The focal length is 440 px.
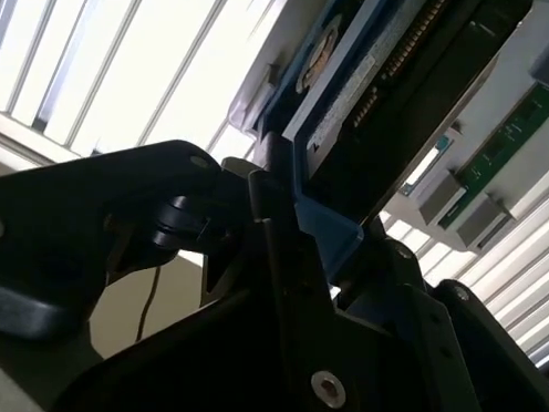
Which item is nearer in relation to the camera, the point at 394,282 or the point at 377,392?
the point at 377,392

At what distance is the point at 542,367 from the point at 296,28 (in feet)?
1.232

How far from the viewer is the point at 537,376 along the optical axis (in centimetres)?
9.2

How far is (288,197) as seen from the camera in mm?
113

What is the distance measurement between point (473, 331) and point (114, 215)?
3.35 inches

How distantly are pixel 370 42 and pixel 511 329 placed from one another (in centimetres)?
34.0

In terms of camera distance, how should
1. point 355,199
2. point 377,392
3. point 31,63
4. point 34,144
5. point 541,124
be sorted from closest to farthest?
1. point 377,392
2. point 355,199
3. point 541,124
4. point 31,63
5. point 34,144

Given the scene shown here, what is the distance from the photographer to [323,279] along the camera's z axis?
0.087 m

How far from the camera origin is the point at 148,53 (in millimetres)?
265

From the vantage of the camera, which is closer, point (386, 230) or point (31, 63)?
point (31, 63)

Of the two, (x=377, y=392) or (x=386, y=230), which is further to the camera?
(x=386, y=230)

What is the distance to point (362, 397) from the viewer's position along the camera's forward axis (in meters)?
0.069

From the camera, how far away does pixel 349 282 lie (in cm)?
12.7

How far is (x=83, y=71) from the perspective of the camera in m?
0.272

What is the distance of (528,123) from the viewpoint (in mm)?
254

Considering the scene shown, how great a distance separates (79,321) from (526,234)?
1.103ft

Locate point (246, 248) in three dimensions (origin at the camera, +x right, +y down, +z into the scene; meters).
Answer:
(-0.006, 0.009, 0.097)

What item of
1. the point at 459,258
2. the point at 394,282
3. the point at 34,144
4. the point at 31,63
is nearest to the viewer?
the point at 394,282

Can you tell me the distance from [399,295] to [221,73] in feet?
0.679

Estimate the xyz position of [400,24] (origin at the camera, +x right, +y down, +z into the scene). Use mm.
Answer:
(34, -48, 114)

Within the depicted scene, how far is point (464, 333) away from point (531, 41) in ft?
0.718

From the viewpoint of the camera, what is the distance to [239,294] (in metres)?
0.084

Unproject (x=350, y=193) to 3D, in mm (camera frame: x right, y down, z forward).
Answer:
(22, -4, 126)
